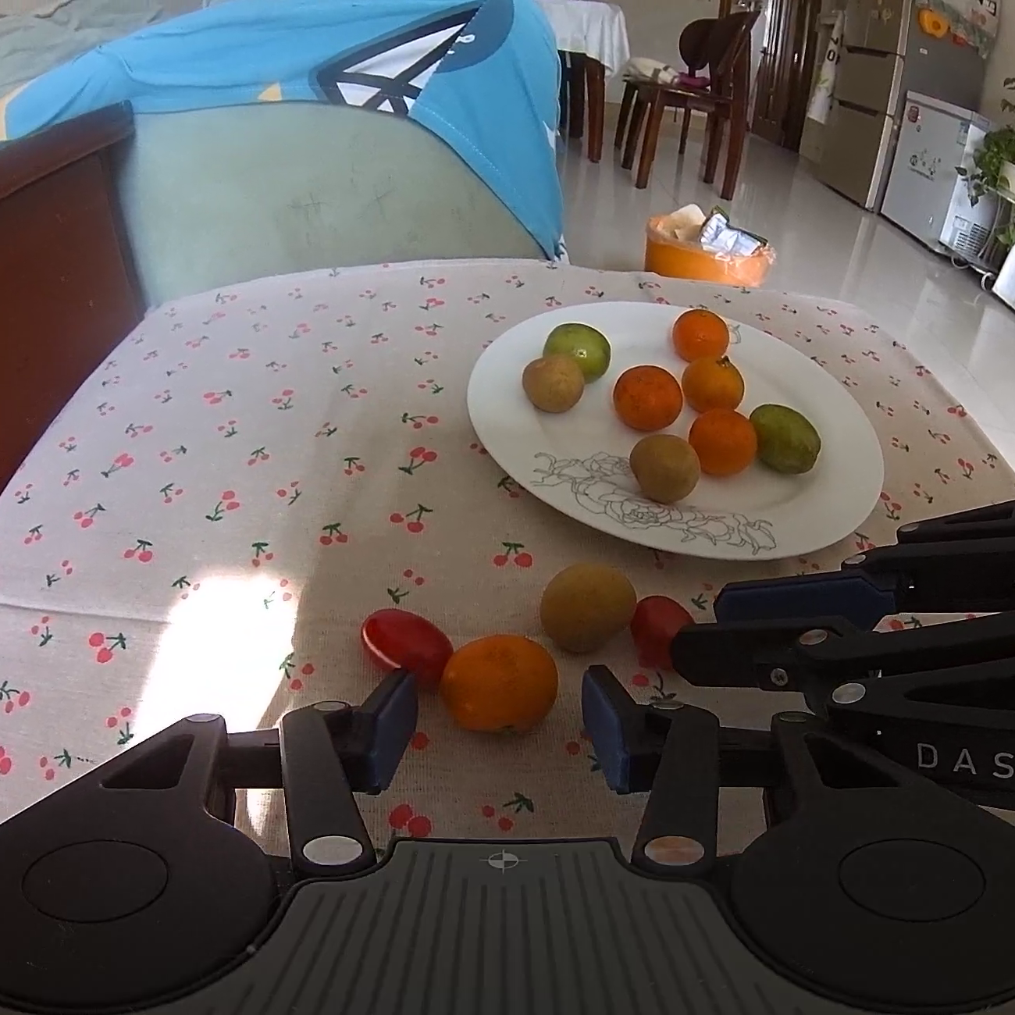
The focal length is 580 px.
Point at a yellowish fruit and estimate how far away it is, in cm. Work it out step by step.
Pixel: (589, 600)
Opposite edges: (547, 635), (624, 575)
Span in pixels = √((624 - 547)² + (635 - 575)²) = 98 px
Actual span ≈ 3.1 cm
Depth = focal length × actual span / span in pixels = 580 × 3.1 / 98 = 18.3 cm
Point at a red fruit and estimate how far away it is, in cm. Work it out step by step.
Pixel: (658, 618)
Opposite edges: (640, 665), (672, 599)
Span in pixels = √((672 - 640)² + (665 - 599)²) = 73 px
Actual span ≈ 2.4 cm
Depth = focal length × actual span / span in pixels = 580 × 2.4 / 73 = 19.1 cm
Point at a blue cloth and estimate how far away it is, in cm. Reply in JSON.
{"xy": [475, 72], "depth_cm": 28.0}
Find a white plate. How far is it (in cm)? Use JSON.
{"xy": [571, 460], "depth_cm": 24.2}
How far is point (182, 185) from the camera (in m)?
0.316
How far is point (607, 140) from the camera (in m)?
2.391
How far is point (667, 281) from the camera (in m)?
0.395
